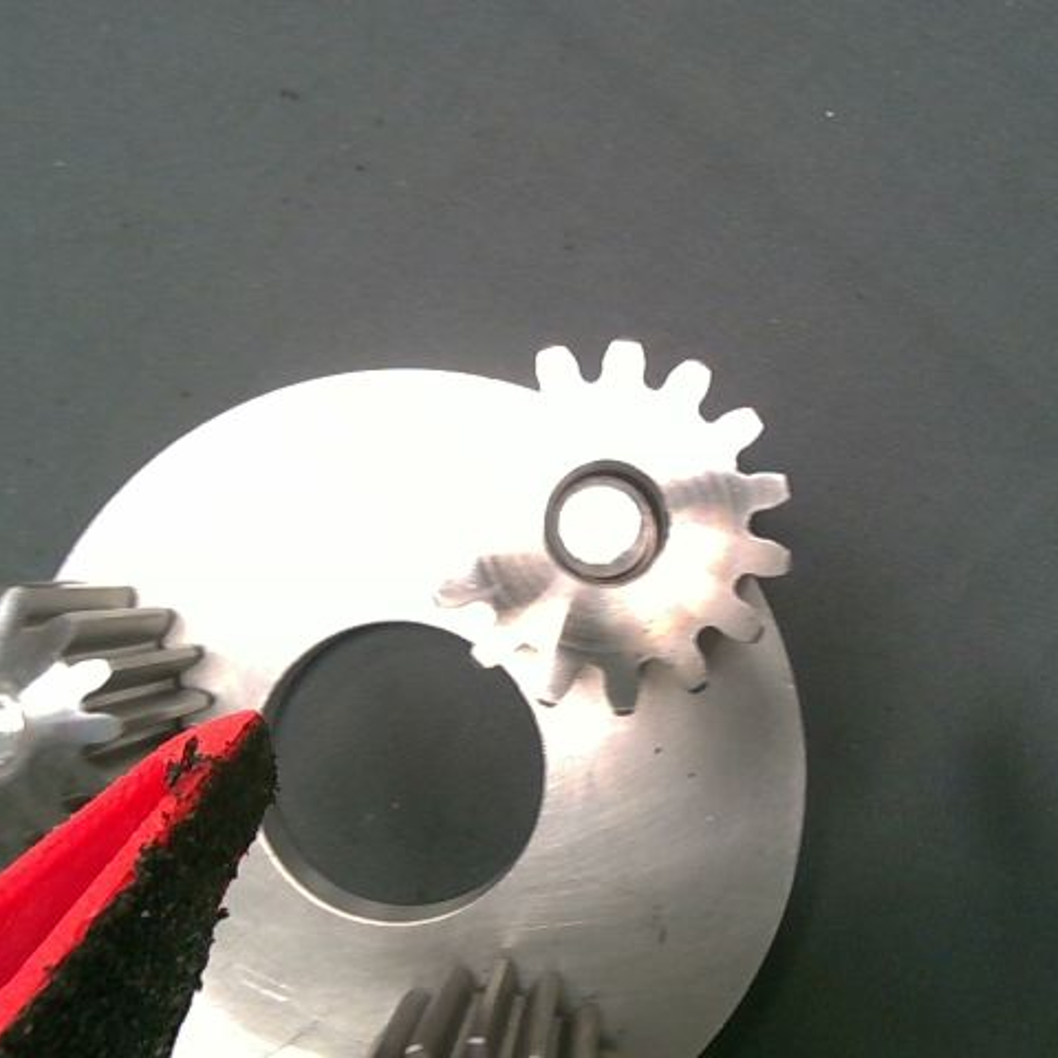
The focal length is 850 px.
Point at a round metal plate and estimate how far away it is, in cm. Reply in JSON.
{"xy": [314, 516], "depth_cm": 14.4}
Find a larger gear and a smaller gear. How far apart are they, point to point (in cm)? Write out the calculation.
Larger gear: pixel (627, 560), depth ≈ 11.7 cm
Smaller gear: pixel (34, 688), depth ≈ 11.8 cm
Offset in the image plane ≈ 8.6 cm
Depth offset = 11.8 − 11.7 = 0.1 cm
Distance = √(offset in the image plane² + depth offset²) = √(8.6² + 0.1²) = 8.6 cm
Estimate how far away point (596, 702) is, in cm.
14.1
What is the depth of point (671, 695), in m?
0.141
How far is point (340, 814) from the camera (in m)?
0.147
